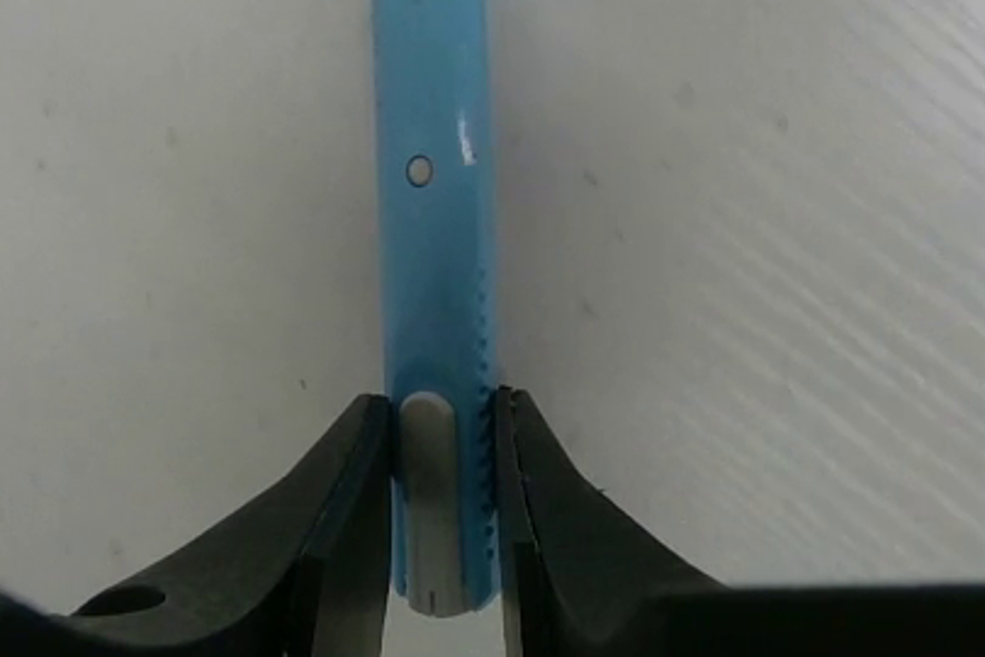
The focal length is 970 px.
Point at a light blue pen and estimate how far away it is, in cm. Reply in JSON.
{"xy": [434, 137], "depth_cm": 13.8}
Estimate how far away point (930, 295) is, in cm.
13.7
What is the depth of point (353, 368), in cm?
16.4
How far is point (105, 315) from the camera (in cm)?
17.6
